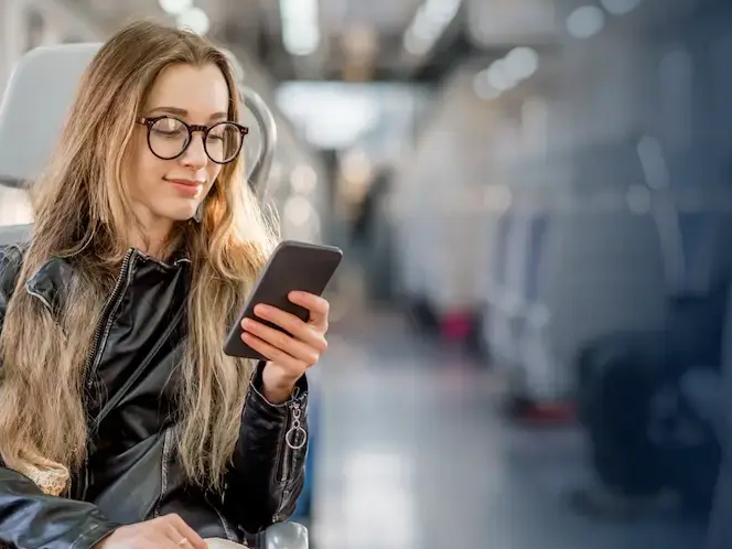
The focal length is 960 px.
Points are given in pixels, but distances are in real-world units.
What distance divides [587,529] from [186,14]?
503cm

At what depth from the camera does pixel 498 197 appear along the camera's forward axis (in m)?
6.42

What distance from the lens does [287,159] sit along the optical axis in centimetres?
829

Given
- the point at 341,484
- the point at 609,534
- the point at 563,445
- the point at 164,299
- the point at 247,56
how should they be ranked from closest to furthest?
1. the point at 164,299
2. the point at 609,534
3. the point at 341,484
4. the point at 563,445
5. the point at 247,56

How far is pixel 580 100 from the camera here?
12.9ft

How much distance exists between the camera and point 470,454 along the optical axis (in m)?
4.67

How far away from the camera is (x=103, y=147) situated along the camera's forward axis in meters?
1.27

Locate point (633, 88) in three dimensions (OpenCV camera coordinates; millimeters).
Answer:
(801, -557, 2867)

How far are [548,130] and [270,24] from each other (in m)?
5.88

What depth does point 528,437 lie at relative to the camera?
5.17 meters

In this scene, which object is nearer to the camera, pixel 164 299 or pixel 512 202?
pixel 164 299

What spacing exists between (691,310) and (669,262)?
16.1 inches

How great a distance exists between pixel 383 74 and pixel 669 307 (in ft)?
39.9

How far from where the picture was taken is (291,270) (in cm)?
108

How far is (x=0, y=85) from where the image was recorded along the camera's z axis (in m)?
3.21

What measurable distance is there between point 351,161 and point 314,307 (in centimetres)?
1800

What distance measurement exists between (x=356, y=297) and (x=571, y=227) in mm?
10799

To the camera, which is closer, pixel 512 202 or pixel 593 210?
pixel 593 210

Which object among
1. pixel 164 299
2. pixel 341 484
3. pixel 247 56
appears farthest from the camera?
pixel 247 56

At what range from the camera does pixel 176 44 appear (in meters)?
1.26

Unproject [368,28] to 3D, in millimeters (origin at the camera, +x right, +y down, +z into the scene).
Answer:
(32, -2826, 10982)

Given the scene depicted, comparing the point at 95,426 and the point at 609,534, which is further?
the point at 609,534

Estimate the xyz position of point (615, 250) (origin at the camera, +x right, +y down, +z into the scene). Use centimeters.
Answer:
(95, -9, 365)
